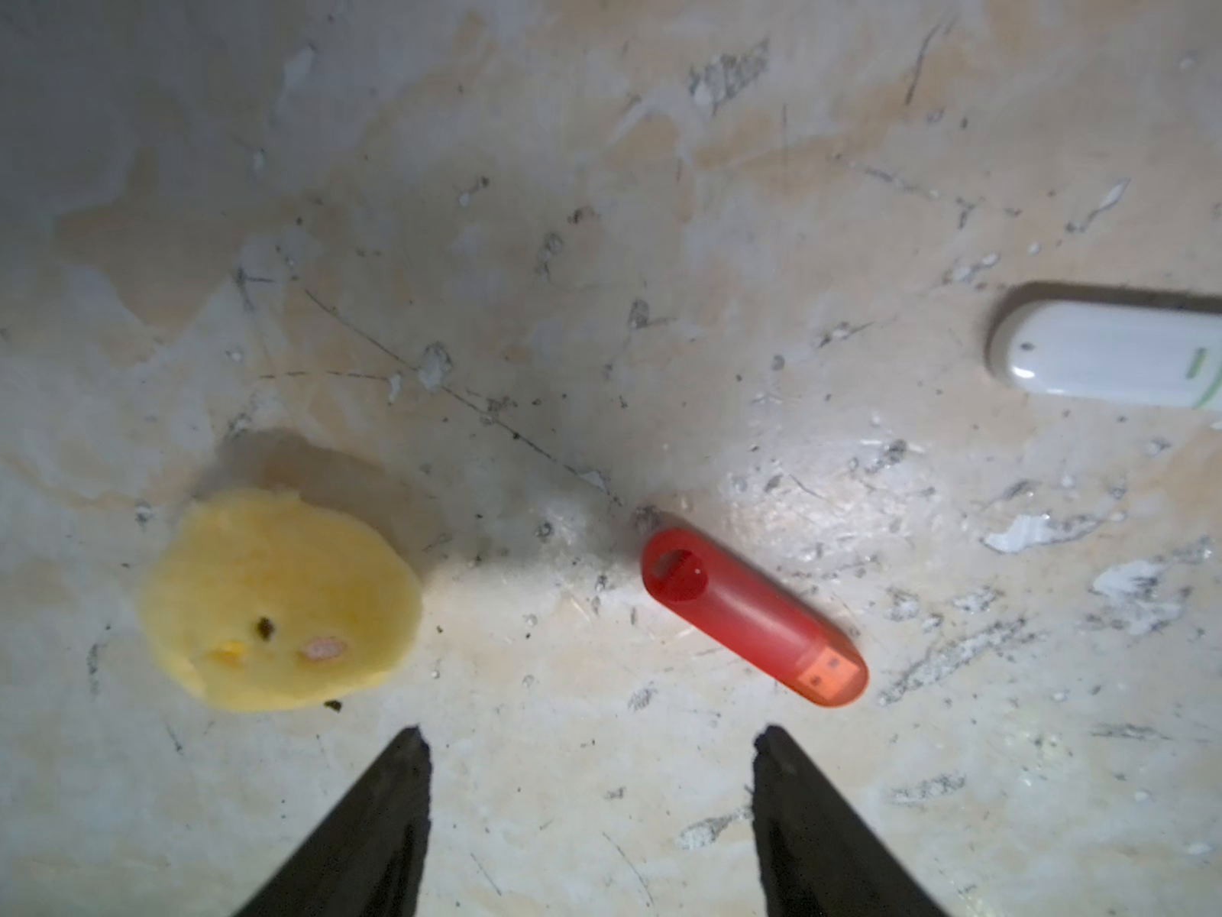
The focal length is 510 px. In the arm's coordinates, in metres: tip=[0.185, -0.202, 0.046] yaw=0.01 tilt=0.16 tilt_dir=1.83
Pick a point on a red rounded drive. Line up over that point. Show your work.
Red rounded drive: pixel (702, 581)
Going straight down, the gripper lands at: (616, 619)
Offset right in the image ≈ 0.020 m
Offset up in the image ≈ 0.016 m
Image right, in the arm's axes = (cos(yaw), sin(yaw)) = (cos(0.01), sin(0.01)) = (1.000, 0.010)
Image up, in the arm's axes = (-sin(yaw), cos(yaw)) = (-0.010, 1.000)
Move = offset right × image right + offset up × image up = 0.020 × (1.000, 0.010) + 0.016 × (-0.010, 1.000) = (0.020, 0.016) m
Target = tip + move = (0.185, -0.202) + (0.020, 0.016) = (0.205, -0.186) m
Distance to move = √(0.020² + 0.016²) = 0.026 m
Lined up before moving (within 0.02 m)? 0.026 ≥ 0.02, so no
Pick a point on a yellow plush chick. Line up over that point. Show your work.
Yellow plush chick: pixel (279, 609)
Going straight down, the gripper lands at: (616, 619)
Offset right in the image ≈ -0.067 m
Offset up in the image ≈ 0.019 m
Image right, in the arm's axes = (cos(yaw), sin(yaw)) = (cos(0.01), sin(0.01)) = (1.000, 0.010)
Image up, in the arm's axes = (-sin(yaw), cos(yaw)) = (-0.010, 1.000)
Move = offset right × image right + offset up × image up = -0.067 × (1.000, 0.010) + 0.019 × (-0.010, 1.000) = (-0.067, 0.018) m
Target = tip + move = (0.185, -0.202) + (-0.067, 0.018) = (0.118, -0.184) m
Distance to move = √((-0.067)² + 0.018²) = 0.069 m
Lined up before moving (within 0.02 m)? 0.069 ≥ 0.02, so no
